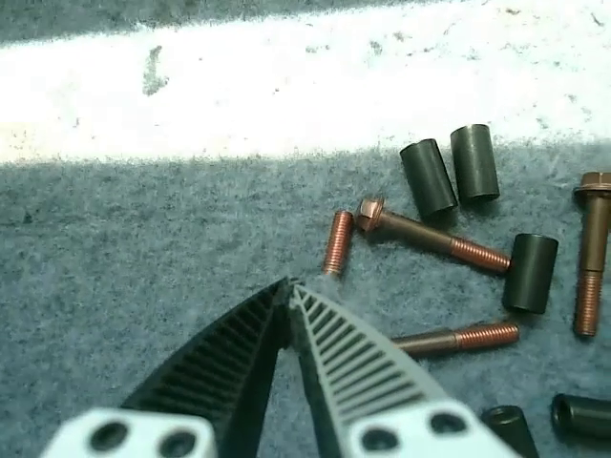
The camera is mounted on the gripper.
I'm curious how long the end sleeve at pixel <531, 273> is. Round it. Don't use digits. Answer: three centimetres
